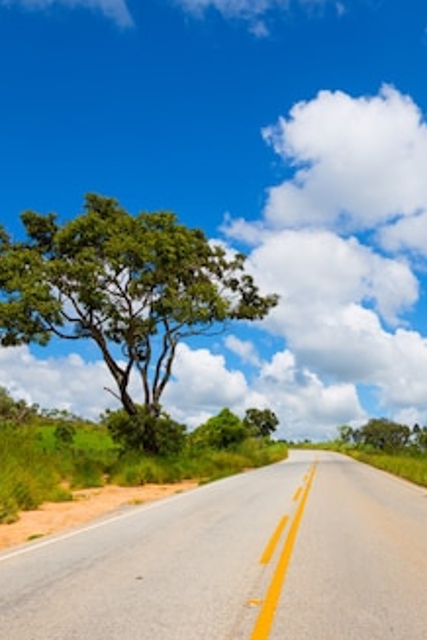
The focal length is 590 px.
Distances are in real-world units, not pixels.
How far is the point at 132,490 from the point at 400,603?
1701cm

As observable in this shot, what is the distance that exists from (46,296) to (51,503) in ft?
34.7

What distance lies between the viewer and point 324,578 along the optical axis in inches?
261

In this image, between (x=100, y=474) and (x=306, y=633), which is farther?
(x=100, y=474)

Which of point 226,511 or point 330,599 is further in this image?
point 226,511

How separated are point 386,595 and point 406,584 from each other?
25.8 inches

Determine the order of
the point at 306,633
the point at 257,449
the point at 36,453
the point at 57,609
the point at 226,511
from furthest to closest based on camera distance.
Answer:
1. the point at 257,449
2. the point at 36,453
3. the point at 226,511
4. the point at 57,609
5. the point at 306,633

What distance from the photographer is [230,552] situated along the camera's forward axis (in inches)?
324

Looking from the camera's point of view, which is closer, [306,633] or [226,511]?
[306,633]

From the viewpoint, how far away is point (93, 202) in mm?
27741

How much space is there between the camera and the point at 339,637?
14.9 ft

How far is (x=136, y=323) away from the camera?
27.2m

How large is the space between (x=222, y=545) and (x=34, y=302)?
17.4 meters

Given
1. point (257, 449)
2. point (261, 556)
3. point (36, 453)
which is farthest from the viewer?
point (257, 449)

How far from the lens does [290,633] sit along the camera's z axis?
462 cm

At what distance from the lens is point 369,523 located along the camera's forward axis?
1146 cm

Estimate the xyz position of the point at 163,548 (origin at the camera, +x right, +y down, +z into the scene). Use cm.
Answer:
(-75, 347, 873)

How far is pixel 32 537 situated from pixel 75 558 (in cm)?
292

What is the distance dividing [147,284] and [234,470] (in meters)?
12.8

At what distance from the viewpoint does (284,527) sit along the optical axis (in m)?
10.7

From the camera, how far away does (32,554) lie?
28.5ft

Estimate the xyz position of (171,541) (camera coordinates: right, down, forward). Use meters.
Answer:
(-0.68, 3.64, 9.45)

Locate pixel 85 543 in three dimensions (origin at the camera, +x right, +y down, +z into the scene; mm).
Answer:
(-2082, 3676, 9600)
